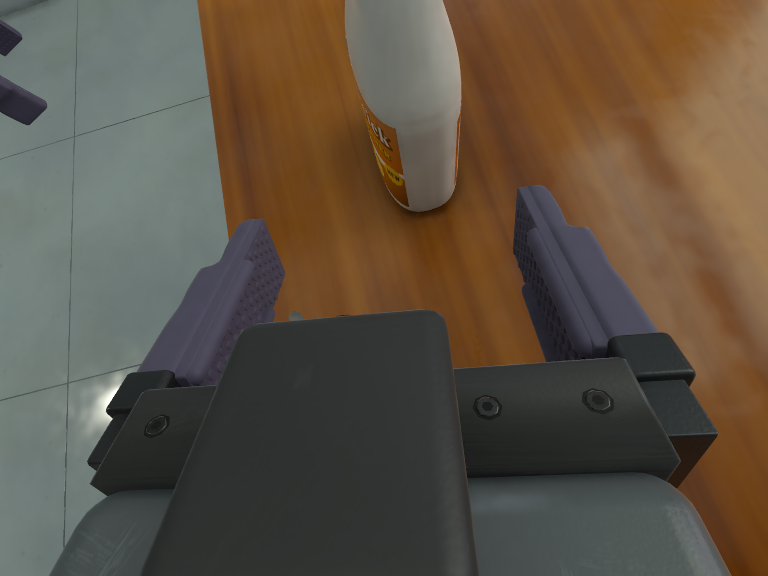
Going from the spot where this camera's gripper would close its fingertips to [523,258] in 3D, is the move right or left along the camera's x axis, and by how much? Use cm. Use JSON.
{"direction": "right", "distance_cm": 4.7}

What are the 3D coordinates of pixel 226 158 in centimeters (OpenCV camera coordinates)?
(-13.7, -11.3, 34.5)

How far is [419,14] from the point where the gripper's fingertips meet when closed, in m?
0.099

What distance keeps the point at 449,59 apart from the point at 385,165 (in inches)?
3.20

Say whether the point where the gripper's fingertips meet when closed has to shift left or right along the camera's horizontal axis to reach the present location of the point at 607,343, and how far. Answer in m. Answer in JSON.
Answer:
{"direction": "right", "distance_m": 0.046}

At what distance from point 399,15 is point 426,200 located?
127 millimetres

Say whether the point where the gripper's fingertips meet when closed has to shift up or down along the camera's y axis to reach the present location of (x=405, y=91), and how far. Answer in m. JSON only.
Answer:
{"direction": "up", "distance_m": 0.074}

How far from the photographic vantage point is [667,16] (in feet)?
1.056

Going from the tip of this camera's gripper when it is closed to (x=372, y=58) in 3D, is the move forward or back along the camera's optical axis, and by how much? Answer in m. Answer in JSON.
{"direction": "forward", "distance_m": 0.034}

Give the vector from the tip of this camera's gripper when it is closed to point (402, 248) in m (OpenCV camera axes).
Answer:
(0.011, -0.008, 0.142)

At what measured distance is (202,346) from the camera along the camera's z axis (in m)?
0.104

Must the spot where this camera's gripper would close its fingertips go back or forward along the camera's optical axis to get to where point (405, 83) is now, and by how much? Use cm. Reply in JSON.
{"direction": "forward", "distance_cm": 3.4}

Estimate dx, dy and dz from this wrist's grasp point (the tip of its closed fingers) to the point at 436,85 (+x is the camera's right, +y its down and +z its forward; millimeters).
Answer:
(23, -77, 36)

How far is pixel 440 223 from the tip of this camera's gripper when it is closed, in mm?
151

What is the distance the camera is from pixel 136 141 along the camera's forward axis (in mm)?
1355

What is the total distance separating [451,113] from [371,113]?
43mm

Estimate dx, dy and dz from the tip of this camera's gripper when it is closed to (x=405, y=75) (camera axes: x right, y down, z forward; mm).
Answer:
(8, -79, 31)

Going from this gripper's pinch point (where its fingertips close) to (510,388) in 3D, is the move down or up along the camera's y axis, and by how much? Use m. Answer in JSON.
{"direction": "down", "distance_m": 0.039}

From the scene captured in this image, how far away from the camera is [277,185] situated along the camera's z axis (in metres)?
0.330

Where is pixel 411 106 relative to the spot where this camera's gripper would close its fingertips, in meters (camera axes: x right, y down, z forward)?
(0.011, -0.069, 0.041)
